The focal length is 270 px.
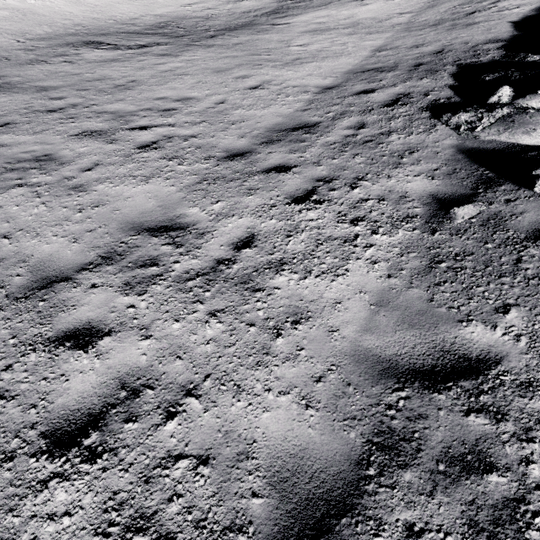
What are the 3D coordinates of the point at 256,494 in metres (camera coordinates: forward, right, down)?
(2.19, -0.11, 1.81)

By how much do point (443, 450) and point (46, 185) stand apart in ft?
23.8

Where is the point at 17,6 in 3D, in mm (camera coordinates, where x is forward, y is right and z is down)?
(16109, -15077, -15732)

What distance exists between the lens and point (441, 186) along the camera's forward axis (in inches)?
173

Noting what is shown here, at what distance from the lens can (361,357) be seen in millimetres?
2877

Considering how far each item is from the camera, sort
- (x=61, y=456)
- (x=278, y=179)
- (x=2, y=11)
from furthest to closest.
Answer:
(x=2, y=11) → (x=278, y=179) → (x=61, y=456)

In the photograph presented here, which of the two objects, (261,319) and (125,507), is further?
(261,319)

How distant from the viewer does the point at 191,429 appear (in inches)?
98.1

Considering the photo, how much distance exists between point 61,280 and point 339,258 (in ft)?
12.5

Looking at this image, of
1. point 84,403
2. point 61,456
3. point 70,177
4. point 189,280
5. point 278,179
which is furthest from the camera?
point 70,177

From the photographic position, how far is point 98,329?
319cm

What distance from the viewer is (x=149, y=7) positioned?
1795 cm

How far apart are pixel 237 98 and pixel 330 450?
8.65 m

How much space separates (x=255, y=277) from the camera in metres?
3.62

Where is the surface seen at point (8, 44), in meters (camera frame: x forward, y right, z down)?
(12.91, -12.49, -10.80)

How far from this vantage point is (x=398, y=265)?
3.55m

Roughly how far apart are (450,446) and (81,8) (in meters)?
26.7

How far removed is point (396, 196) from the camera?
4344 millimetres

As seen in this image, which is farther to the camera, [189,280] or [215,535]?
[189,280]

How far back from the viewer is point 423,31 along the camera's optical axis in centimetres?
998

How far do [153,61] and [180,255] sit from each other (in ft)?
36.7

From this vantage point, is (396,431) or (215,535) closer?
(215,535)

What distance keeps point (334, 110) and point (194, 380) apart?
6859 mm
